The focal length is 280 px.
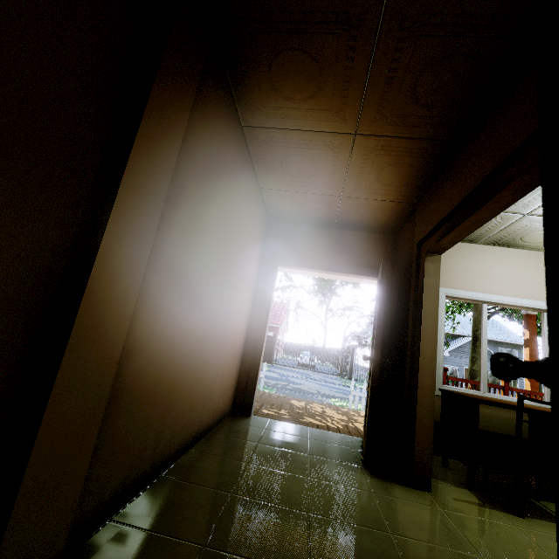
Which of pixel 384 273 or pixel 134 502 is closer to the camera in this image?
pixel 134 502

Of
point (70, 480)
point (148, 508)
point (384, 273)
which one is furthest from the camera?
point (384, 273)

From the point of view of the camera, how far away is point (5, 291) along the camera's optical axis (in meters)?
0.79

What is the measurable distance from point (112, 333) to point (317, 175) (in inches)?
101

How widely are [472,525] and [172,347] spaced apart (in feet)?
7.86

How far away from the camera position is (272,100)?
7.18ft

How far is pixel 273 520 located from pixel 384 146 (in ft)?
9.37

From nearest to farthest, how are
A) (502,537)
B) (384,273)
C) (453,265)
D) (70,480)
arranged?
(70,480) < (502,537) < (384,273) < (453,265)

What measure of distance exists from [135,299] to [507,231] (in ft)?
13.7

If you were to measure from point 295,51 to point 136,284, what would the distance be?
174 cm

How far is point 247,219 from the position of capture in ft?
10.3

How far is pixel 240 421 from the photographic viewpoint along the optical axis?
134 inches

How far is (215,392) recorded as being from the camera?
9.35ft

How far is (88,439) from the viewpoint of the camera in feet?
3.66

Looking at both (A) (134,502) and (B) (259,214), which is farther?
(B) (259,214)

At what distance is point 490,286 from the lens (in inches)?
149

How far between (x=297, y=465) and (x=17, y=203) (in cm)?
260

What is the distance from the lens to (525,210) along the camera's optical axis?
3.01 metres

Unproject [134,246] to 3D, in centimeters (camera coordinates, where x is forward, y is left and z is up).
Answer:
(123, 63, 14)

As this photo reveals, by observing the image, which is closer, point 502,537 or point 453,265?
point 502,537

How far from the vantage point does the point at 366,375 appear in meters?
23.1

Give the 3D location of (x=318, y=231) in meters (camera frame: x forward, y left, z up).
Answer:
(4.21, -0.59, 0.72)

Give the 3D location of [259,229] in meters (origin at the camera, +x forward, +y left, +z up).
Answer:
(3.79, 0.27, 0.68)
